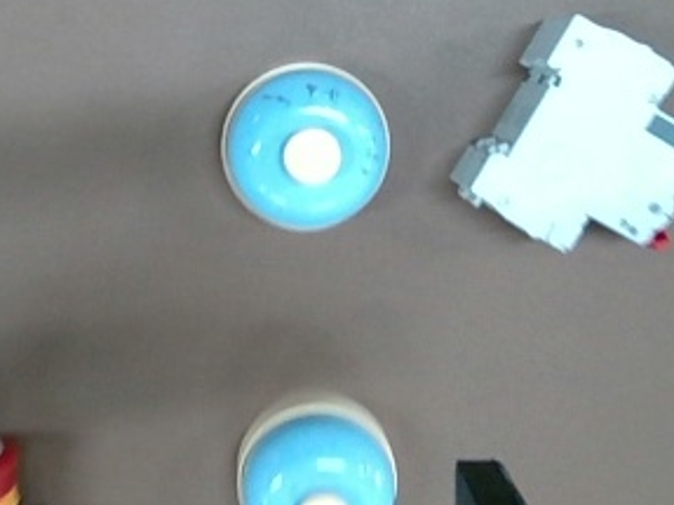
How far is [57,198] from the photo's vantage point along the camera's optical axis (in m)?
0.349

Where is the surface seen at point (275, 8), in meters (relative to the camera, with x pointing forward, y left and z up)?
(0.342, 0.024, 0.094)

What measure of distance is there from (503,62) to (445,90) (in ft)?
0.083

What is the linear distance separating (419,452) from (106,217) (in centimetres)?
15.9

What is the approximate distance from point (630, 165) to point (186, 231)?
0.548 feet

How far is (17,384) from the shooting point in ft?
1.192

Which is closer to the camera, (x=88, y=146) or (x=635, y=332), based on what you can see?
(x=88, y=146)

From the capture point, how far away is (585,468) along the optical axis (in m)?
0.395

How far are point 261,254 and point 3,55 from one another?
0.128m

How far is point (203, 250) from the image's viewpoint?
0.360 meters

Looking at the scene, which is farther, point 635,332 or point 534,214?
point 635,332

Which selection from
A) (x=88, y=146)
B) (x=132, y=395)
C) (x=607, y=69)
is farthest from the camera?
(x=132, y=395)

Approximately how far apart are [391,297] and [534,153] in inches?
3.28

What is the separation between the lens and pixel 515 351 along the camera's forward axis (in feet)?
1.252

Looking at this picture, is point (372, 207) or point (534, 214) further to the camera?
point (372, 207)

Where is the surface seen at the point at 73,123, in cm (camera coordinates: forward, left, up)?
(34.4, 10.3, 5.0)

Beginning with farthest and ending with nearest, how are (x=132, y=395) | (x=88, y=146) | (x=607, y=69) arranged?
(x=132, y=395)
(x=88, y=146)
(x=607, y=69)

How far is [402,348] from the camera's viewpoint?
1.237 ft

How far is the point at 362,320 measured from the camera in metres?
0.373

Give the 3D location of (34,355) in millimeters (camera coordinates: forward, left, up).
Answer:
(362, 122, -41)

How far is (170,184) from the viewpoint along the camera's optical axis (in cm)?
35.3

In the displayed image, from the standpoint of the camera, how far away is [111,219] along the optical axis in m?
0.353

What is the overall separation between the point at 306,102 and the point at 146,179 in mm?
77
